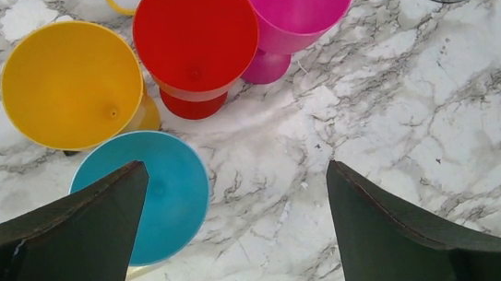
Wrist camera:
1. If the gripper visits the yellow cup near (x=75, y=91) and then comes home, is the homeward part of the trip rightward as seen from the wrist camera?
Yes
2. If the photo were rotated 90 degrees counterclockwise, would the yellow cup near (x=75, y=91) appear above or below the red cup near (x=196, y=24)?
Below
